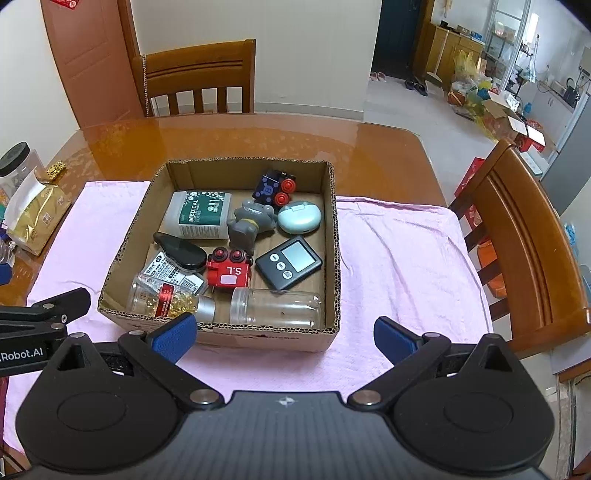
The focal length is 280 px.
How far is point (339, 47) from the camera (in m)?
1.502
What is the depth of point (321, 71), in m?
1.686
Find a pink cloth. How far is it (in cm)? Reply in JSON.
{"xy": [407, 267], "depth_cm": 35.8}
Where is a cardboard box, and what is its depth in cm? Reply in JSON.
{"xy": [235, 175], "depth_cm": 39.8}
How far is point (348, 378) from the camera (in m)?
0.282
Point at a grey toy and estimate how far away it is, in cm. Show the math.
Pixel: (253, 219)
Opposite edges: (232, 247), (266, 204)
Size in the image = √((266 − 232)² + (247 − 204)²) = 55 px
Real size ≈ 6.9 cm
Depth = focal length × real size ÷ size in the image = 280 × 6.9 ÷ 55 = 35.1 cm
